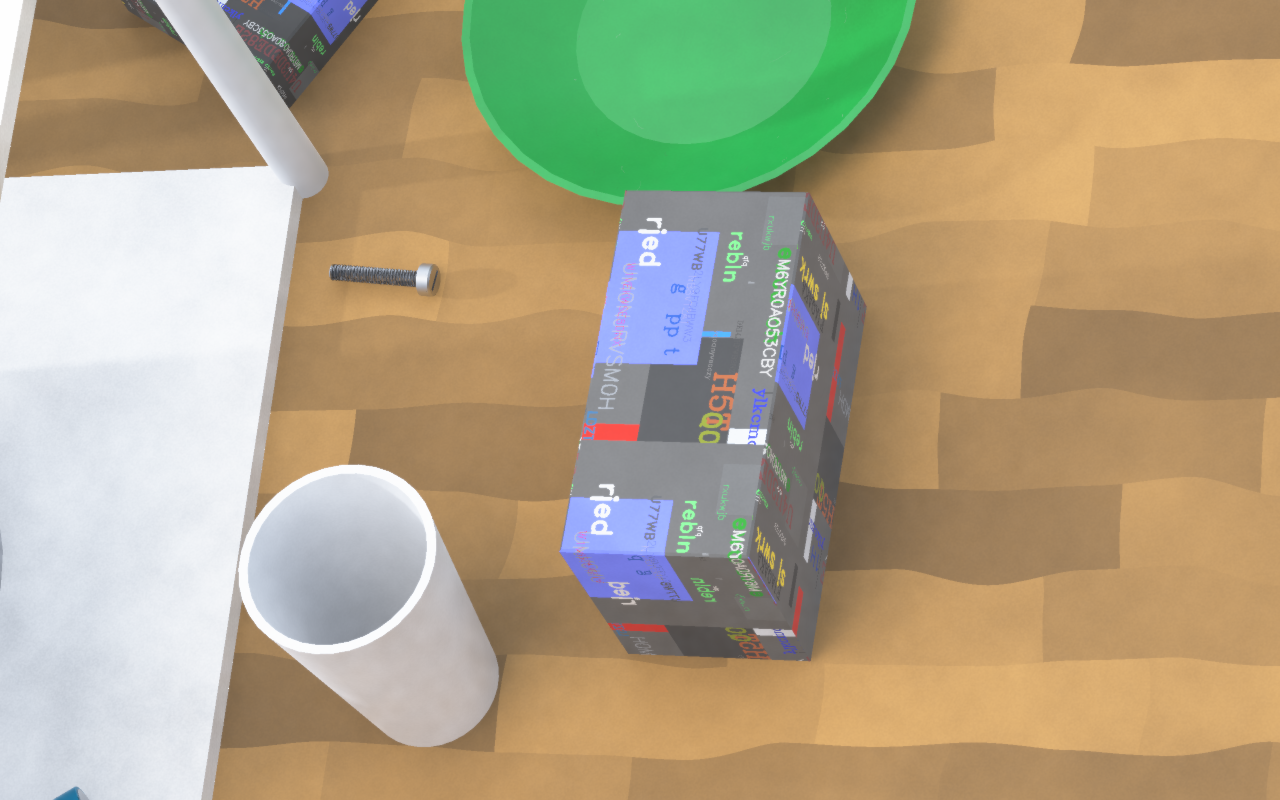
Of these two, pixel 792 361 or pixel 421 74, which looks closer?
pixel 792 361

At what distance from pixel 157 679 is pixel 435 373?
0.469 ft

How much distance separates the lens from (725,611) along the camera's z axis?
1627 millimetres

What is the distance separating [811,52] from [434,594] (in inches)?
10.62

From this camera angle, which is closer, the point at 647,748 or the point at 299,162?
the point at 647,748

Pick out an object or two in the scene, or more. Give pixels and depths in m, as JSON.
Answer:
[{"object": "bolt", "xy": [390, 276], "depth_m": 1.756}]

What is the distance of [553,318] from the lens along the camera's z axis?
1.740 meters

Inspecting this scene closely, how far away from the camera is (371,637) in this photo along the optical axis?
5.209ft

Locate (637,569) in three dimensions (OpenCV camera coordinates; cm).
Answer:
(-0.1, 5.4, 160.7)

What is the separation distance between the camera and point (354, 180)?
5.867 ft

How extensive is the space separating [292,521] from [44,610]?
14.3 cm

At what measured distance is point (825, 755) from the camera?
1.638 metres

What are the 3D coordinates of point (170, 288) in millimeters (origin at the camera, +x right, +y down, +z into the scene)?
(-165, -39, 1778)

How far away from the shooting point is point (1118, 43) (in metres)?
1.728

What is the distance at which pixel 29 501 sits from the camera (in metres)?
1.754

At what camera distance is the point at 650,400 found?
63.75 inches

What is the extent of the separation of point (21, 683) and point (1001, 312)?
355 millimetres
